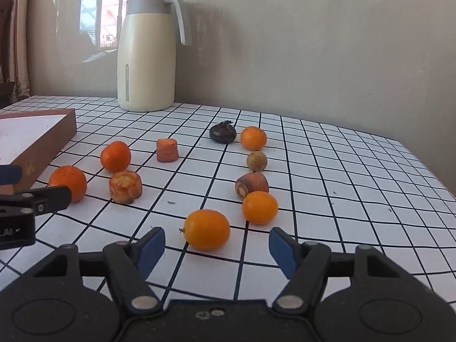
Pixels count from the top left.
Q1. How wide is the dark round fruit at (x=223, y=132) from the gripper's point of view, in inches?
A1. 1.6

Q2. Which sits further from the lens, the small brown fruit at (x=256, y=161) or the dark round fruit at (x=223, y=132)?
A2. dark round fruit

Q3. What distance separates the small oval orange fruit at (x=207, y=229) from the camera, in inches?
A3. 7.3

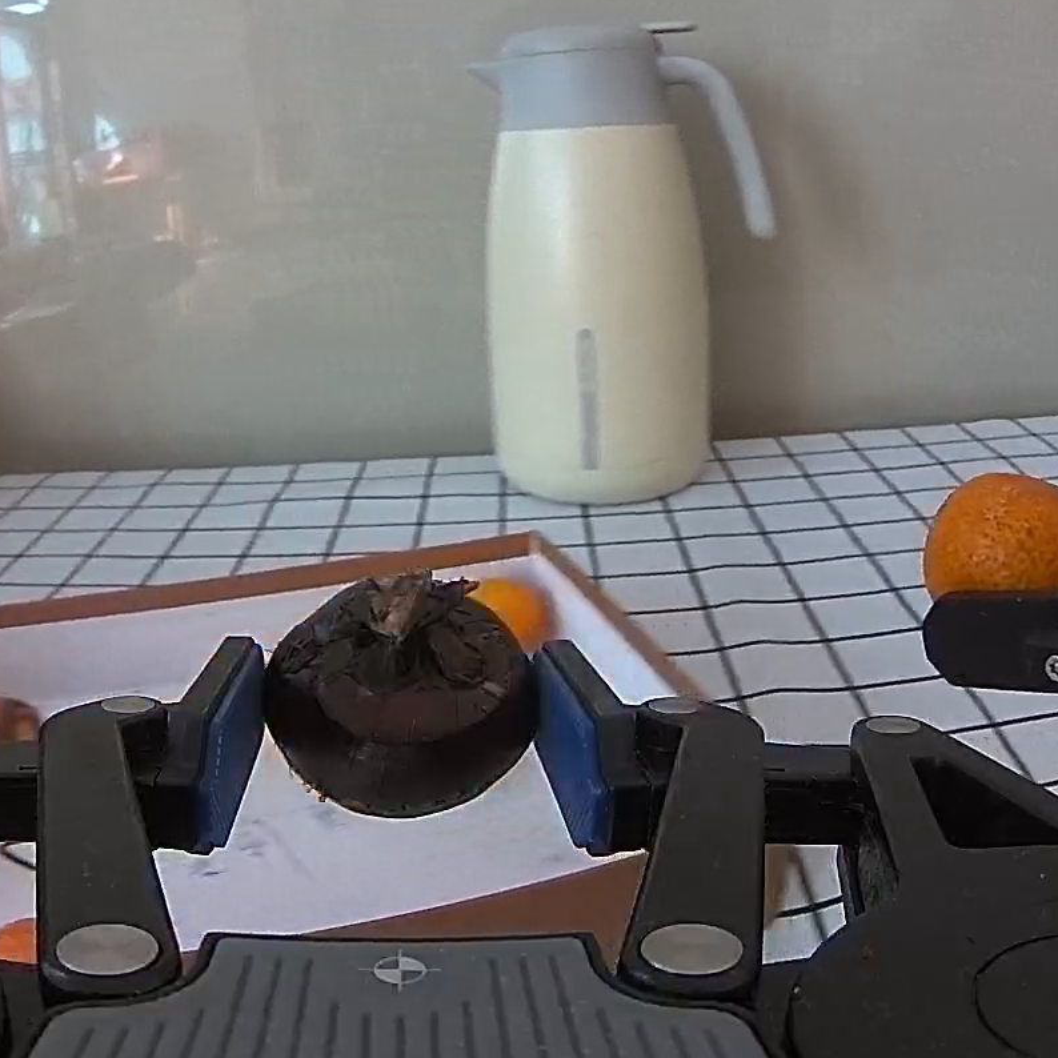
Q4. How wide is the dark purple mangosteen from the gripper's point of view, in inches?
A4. 1.5

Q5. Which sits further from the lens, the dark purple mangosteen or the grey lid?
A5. grey lid

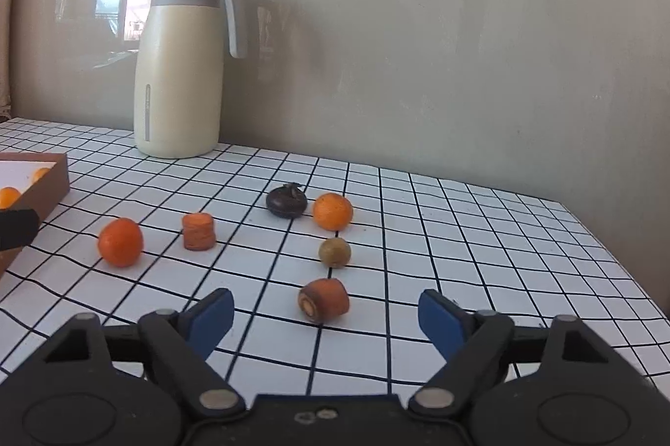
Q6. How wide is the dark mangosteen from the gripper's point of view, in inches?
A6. 1.6

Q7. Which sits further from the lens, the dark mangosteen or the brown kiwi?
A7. dark mangosteen

